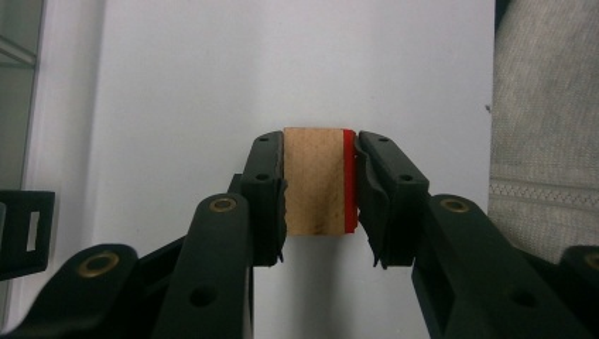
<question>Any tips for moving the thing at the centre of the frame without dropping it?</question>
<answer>Keep a steady grip on both sides</answer>
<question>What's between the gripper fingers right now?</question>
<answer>A wooden block with one red side</answer>
<question>Any idea how far point (500, 75) is from the small wooden block at (315, 182)?</question>
<answer>approx. 0.148 m</answer>
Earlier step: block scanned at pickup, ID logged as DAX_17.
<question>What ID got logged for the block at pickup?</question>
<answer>The block's ID was logged as DAX_17.</answer>
<question>How far back from the lens is point (91, 55)?</question>
<answer>approx. 0.114 m</answer>
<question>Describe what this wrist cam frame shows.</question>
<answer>Two black gripper fingers are closed around a small wooden block with a red side, over a plain white surface with grey fabric off to the right.</answer>
<question>How far is the small wooden block at (315, 182) from me, looking through this camera?</question>
<answer>approx. 0.095 m</answer>
<question>Depth estimate for point (98, 132), please.</question>
<answer>approx. 0.113 m</answer>
